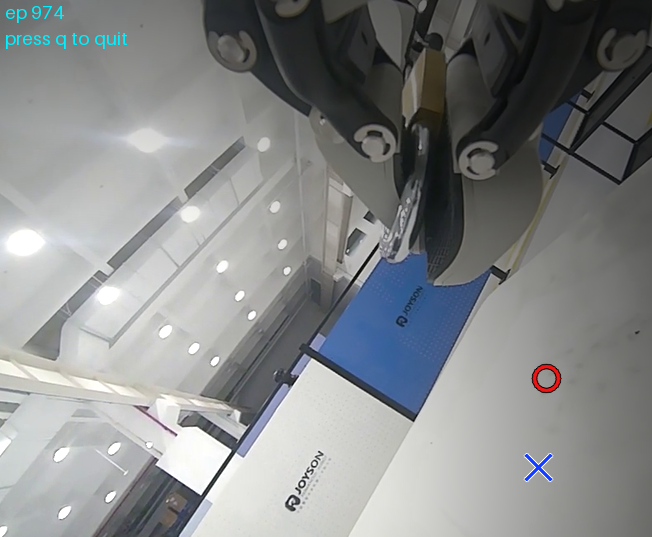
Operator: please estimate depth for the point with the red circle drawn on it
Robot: ~24cm
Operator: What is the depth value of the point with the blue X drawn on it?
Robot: ~19cm
